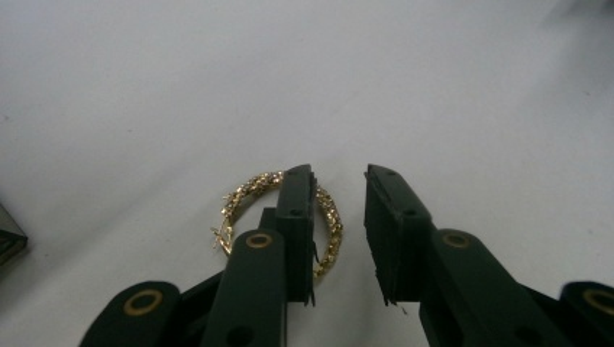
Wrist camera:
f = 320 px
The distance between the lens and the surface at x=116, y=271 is 11 cm.
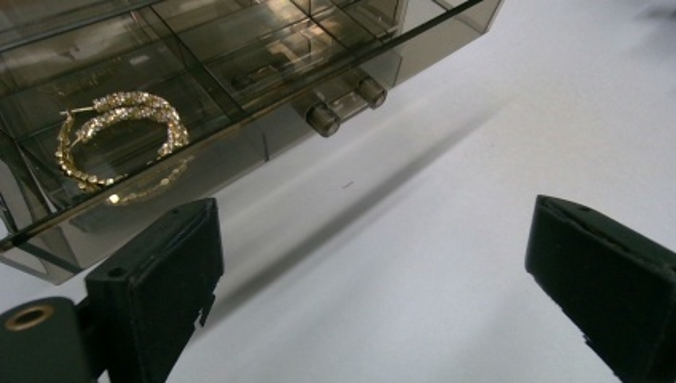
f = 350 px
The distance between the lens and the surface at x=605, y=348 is 7 cm.
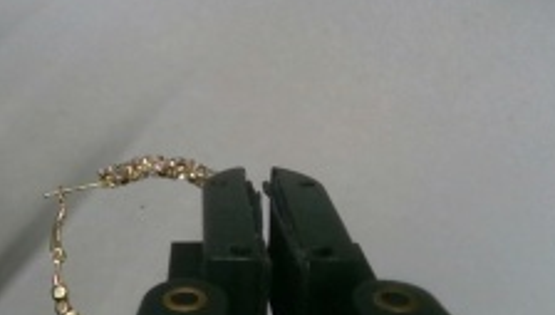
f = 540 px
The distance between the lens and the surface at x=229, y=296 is 8 cm.
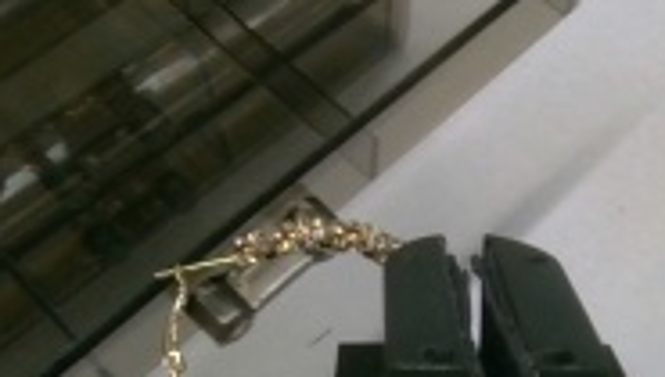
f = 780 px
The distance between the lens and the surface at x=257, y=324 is 24 cm.
